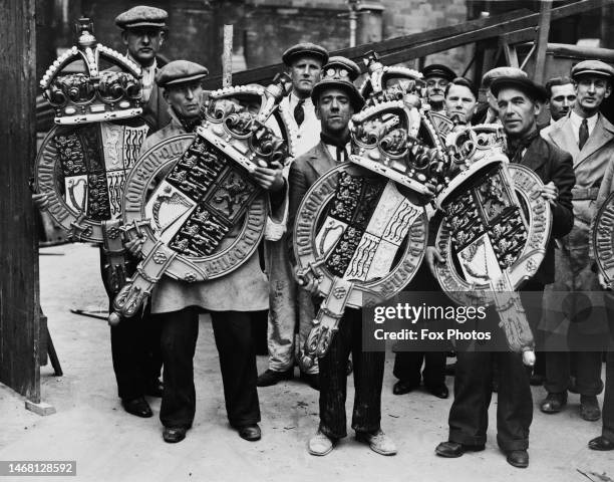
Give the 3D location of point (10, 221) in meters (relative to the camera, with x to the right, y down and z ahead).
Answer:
(-1.98, -0.13, 5.63)

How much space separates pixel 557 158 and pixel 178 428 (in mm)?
2834

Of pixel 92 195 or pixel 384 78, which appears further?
pixel 384 78

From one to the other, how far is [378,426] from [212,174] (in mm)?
1809

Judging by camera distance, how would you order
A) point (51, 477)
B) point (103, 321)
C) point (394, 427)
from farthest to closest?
point (103, 321), point (394, 427), point (51, 477)

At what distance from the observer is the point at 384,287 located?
4.92 m

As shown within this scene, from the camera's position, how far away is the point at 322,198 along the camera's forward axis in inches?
190

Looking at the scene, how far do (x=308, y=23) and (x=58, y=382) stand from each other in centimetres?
1560

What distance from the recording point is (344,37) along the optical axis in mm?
20500

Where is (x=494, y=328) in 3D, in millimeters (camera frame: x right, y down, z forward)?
(1114, 523, 5023)

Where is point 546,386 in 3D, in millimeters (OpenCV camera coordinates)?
(1695, 1027, 5977)

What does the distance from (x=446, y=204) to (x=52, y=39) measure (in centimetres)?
1522

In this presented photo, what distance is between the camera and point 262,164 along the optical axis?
4832 millimetres

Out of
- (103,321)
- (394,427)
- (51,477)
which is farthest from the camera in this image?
(103,321)

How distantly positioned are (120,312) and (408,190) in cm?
182

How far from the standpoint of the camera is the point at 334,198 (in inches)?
191

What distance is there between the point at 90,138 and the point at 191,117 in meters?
0.64

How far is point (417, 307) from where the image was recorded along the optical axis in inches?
237

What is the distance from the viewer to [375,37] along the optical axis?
2033 cm

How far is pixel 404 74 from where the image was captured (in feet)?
20.8

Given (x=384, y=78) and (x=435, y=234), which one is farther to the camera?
(x=384, y=78)

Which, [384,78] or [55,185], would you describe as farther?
[384,78]

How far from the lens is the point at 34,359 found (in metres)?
5.49
